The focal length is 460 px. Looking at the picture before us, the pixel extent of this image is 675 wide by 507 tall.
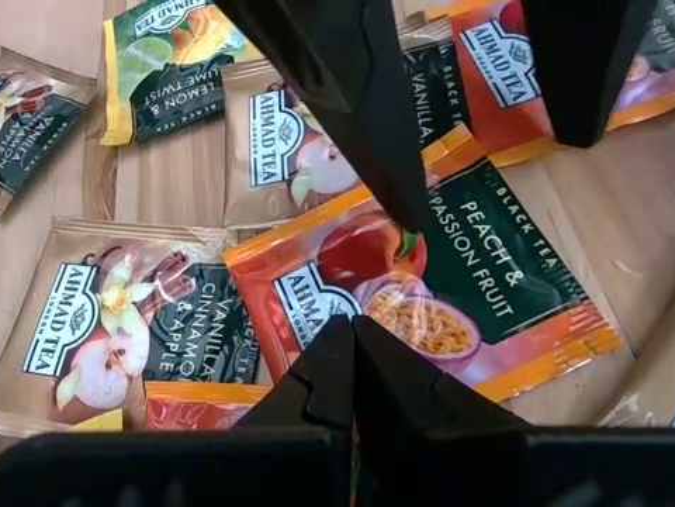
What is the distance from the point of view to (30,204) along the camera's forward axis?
16.0cm

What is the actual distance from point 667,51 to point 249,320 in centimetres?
13.6

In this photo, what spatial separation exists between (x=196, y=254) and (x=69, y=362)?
0.048 metres

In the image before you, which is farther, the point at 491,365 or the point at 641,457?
the point at 491,365

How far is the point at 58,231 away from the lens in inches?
5.94

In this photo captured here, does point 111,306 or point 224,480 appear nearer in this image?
point 224,480

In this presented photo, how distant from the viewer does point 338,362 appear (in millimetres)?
78

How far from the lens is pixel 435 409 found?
0.063 metres

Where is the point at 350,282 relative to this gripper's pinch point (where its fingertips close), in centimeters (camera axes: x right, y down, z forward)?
(-0.1, -1.1, 0.8)

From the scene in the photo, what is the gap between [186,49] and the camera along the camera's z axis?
17.0 centimetres

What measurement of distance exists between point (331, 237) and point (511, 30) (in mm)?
85

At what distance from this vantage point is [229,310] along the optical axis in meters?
0.123

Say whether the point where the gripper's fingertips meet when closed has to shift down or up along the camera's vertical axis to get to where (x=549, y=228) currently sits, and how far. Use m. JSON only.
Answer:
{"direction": "up", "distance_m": 0.025}

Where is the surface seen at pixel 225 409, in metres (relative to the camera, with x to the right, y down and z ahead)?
(-0.028, 0.038, 0.111)

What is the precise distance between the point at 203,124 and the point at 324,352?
0.107m

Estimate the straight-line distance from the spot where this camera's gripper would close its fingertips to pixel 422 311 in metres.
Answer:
0.016

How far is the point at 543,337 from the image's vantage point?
105 mm

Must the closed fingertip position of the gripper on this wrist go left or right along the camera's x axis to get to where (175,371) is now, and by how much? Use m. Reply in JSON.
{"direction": "left", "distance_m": 0.048}

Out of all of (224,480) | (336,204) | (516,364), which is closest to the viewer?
(224,480)

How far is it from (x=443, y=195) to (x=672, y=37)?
0.079 metres

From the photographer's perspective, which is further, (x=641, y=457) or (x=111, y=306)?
(x=111, y=306)

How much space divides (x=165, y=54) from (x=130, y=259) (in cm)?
8.5

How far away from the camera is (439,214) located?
12.0 cm

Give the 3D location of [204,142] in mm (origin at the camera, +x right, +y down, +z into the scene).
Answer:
(-45, -38, 153)

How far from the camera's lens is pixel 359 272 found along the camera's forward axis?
0.118 metres

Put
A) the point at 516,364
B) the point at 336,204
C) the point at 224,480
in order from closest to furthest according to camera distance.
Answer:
the point at 224,480, the point at 516,364, the point at 336,204

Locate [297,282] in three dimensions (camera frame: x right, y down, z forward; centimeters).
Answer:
(-1.1, 0.8, 12.0)
